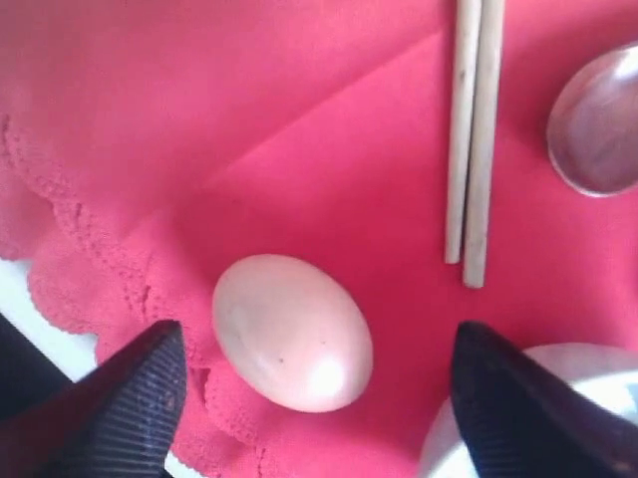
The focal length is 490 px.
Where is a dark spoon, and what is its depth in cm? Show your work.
Pixel: (599, 119)
Endpoints: (591, 61), (591, 195)
Apparent size = 195 - 61 = 134 px
Physical size ~ 4.1 cm
Depth = focal length * physical size / apparent size = 490 * 4.1 / 134 = 15.0 cm
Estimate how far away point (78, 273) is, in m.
0.171
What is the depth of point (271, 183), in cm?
16.6
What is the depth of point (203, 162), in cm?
16.4
